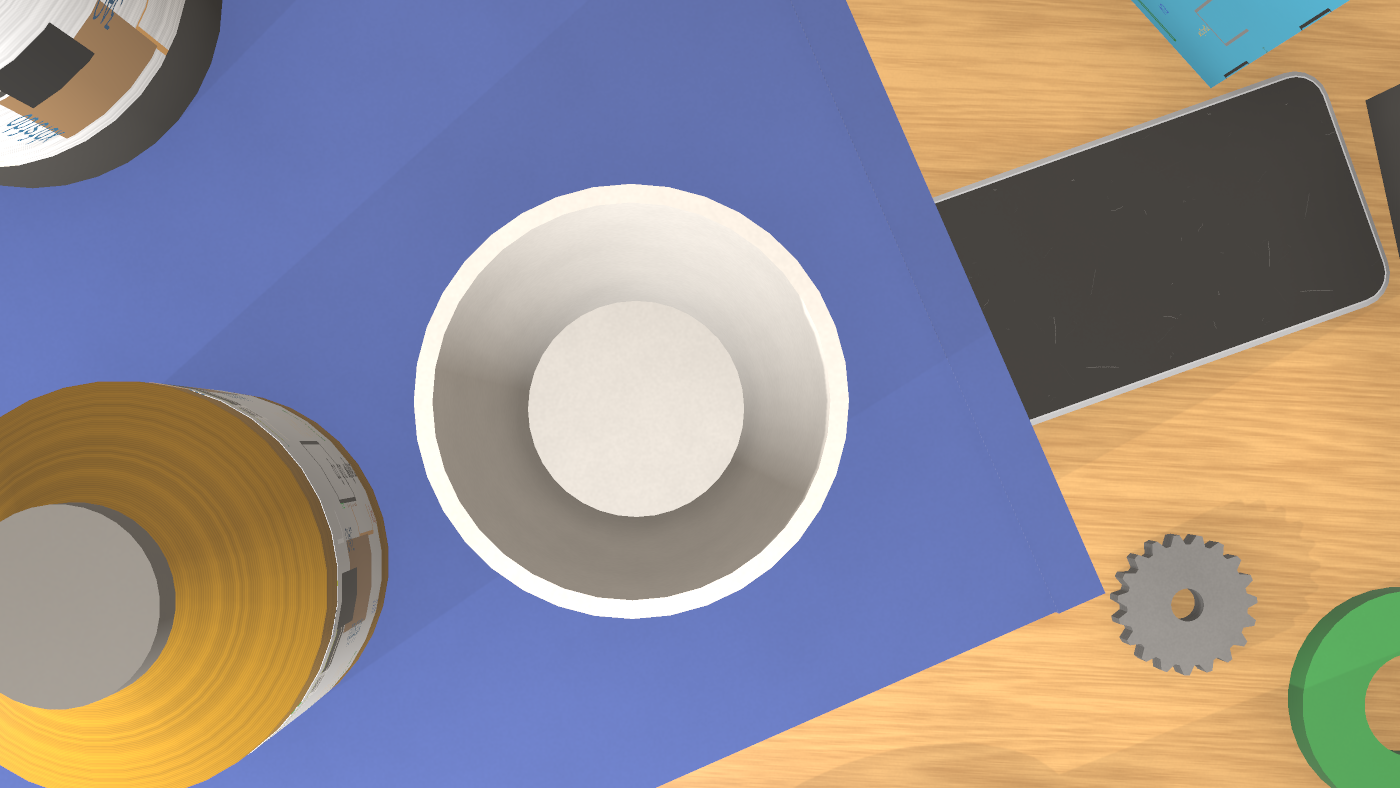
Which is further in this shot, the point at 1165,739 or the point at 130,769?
the point at 1165,739

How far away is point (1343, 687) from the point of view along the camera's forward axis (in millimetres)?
818

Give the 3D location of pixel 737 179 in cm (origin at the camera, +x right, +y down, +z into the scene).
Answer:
(0.8, -4.3, 54.3)

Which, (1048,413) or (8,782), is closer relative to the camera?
(8,782)

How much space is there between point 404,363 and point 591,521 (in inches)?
2.14

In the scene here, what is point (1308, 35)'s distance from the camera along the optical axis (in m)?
0.840

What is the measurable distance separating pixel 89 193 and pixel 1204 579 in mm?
407

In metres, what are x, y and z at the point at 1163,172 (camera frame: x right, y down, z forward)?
(0.143, -0.068, 0.831)

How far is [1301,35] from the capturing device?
2.757 feet

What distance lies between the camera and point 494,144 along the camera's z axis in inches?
21.34

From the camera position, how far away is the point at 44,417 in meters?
0.433

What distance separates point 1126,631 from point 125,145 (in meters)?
0.409

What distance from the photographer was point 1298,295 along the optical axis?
2.725 feet

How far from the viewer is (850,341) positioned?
0.542m

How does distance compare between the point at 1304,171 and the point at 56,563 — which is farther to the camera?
the point at 1304,171

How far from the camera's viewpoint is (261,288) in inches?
21.29

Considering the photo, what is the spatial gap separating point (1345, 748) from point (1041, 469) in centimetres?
31.7
